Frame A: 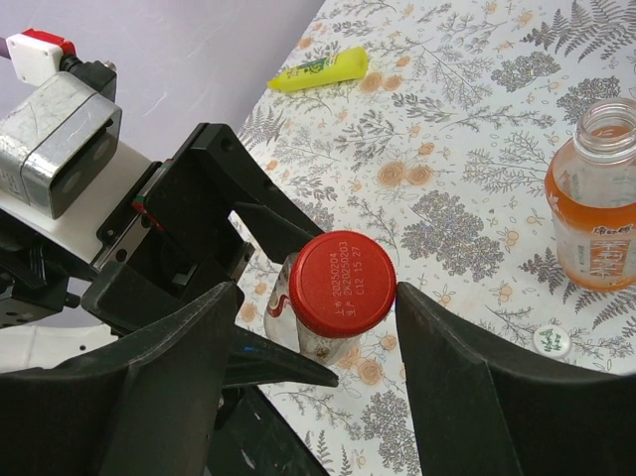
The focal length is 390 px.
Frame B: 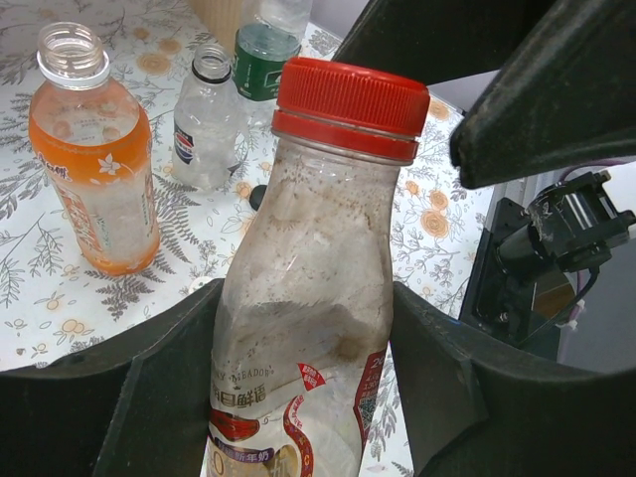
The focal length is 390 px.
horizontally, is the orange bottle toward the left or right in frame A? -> right
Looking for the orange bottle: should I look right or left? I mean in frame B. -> left
